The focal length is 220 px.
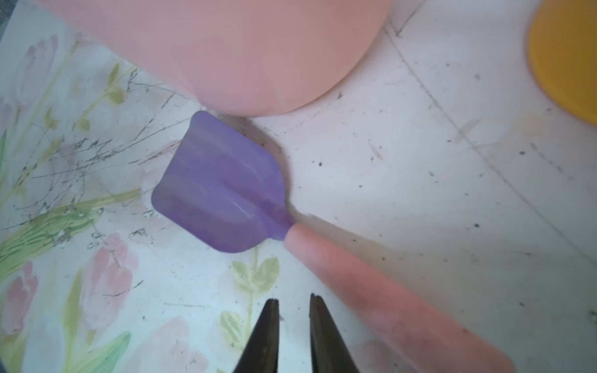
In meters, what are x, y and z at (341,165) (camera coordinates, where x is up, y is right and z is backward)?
(0.013, 0.027, -0.139)

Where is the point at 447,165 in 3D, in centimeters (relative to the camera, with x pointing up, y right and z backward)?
(1.1, 8.1, -12.2)

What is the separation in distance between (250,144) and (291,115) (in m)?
0.036

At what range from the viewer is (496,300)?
107 millimetres

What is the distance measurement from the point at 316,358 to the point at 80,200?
0.880ft

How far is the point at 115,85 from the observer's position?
0.737 ft

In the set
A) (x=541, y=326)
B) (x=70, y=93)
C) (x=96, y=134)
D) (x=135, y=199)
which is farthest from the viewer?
(x=70, y=93)

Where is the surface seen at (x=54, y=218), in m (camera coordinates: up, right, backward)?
(-0.031, -0.254, -0.220)

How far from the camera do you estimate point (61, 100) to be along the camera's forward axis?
0.253 metres

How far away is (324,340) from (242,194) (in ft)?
0.310

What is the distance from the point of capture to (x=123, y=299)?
174 millimetres

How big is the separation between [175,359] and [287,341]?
0.282 ft

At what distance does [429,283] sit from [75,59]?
416mm

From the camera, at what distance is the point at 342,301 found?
115 mm

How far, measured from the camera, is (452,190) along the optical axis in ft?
0.392

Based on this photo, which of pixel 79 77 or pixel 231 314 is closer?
pixel 231 314

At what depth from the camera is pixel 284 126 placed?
0.156 metres

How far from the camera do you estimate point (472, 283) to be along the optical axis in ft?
0.363

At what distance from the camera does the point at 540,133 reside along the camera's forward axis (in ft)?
0.369

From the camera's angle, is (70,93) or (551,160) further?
(70,93)

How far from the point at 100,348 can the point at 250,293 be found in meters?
0.145

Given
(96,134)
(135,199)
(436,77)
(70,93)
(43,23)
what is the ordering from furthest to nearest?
(43,23) → (70,93) → (96,134) → (135,199) → (436,77)

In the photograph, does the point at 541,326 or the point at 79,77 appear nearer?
the point at 541,326
